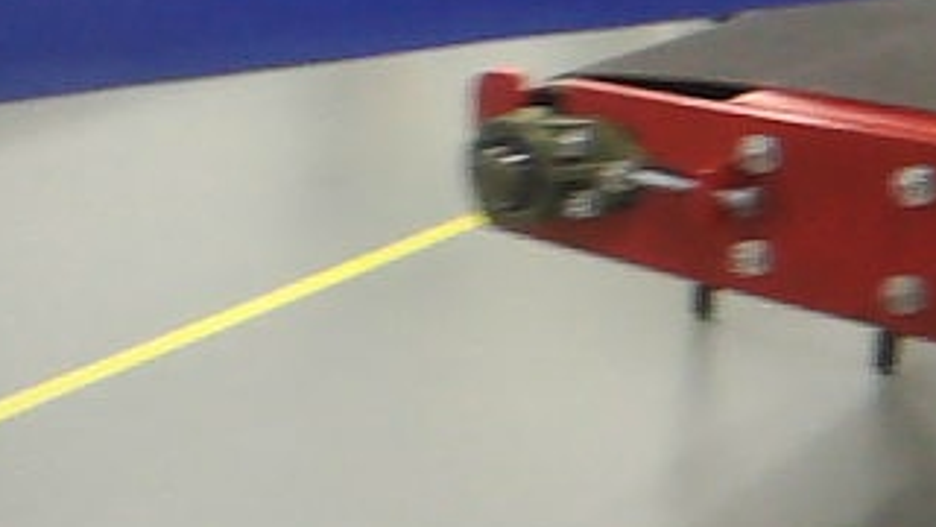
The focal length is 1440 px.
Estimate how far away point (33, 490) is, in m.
1.980
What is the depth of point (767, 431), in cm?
202.7
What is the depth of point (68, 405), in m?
2.169
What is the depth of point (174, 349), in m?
2.365
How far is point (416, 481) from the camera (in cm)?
192.2
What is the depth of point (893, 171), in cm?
69.1
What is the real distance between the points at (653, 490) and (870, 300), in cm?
122.4
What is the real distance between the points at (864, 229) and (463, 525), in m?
1.226
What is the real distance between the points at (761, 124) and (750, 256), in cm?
7.1
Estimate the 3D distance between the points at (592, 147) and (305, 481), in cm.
123.2
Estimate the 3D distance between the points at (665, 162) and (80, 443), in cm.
146.6
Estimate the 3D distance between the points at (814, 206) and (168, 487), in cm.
138.1
